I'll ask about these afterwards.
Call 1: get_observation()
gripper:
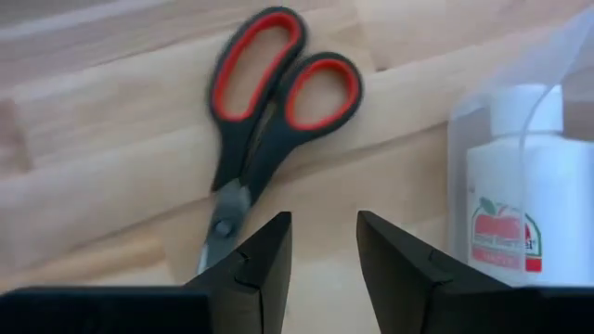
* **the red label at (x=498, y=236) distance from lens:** 13.9 centimeters.
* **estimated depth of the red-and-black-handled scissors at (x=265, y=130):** 15.7 centimeters.
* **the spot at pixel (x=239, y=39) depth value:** 15.8 centimeters.
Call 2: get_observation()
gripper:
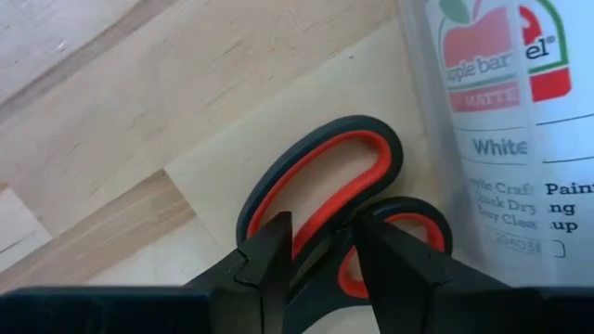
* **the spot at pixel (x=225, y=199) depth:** 11.4 centimeters.
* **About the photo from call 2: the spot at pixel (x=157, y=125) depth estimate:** 10.8 centimeters.
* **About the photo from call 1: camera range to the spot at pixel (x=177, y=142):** 16.0 centimeters.
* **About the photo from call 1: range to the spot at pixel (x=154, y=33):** 16.2 centimeters.
